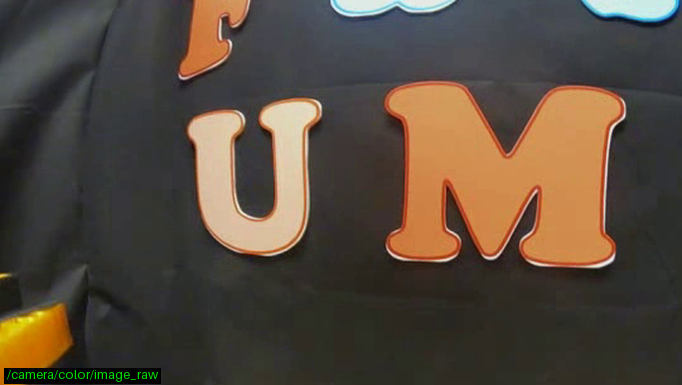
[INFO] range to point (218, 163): 73.3 cm
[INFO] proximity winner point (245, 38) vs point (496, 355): Point (496, 355)
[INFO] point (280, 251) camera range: 68.9 cm
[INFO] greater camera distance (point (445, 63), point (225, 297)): Point (225, 297)
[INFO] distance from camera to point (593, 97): 47.7 cm
